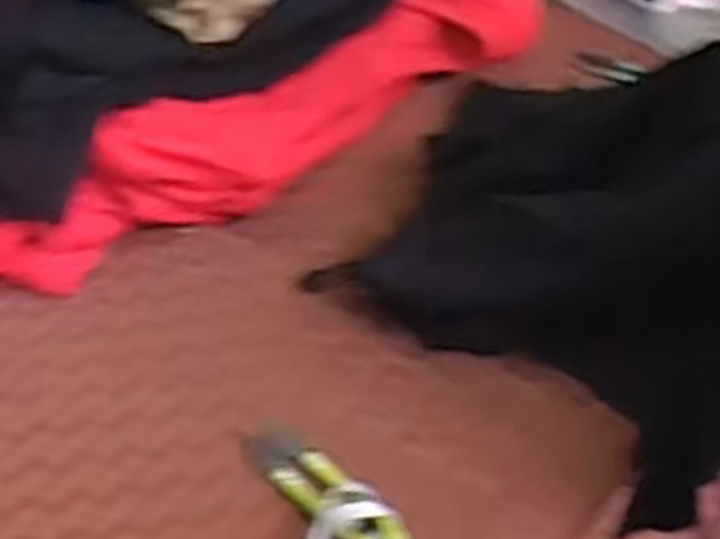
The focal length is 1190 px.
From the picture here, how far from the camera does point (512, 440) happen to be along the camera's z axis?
0.521m

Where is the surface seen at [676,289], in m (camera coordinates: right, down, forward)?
(0.152, 0.009, 0.566)

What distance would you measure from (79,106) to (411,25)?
10.51 inches

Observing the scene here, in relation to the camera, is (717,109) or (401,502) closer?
(401,502)

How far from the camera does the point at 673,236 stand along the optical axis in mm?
553

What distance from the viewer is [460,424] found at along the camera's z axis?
1.735 ft

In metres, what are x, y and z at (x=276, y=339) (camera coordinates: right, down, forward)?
(-0.040, 0.034, 0.574)

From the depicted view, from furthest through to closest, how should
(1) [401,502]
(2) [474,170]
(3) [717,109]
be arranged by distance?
(2) [474,170]
(3) [717,109]
(1) [401,502]

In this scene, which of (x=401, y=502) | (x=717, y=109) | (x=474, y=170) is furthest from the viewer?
(x=474, y=170)

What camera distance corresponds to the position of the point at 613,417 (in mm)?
557

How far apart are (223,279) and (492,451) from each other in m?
0.175

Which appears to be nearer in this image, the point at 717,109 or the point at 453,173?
the point at 717,109

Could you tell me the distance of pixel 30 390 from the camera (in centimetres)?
54.1

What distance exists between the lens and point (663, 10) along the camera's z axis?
902mm

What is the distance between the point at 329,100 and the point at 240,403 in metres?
0.244

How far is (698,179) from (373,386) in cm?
18.1

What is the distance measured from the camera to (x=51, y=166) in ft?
1.931

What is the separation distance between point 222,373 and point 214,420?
0.029 metres

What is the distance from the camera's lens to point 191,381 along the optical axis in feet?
1.807

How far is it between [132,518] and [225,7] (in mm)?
282

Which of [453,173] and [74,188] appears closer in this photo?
[74,188]

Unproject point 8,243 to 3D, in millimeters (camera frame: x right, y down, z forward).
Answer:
(-170, -13, 586)

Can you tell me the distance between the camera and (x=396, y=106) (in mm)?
759
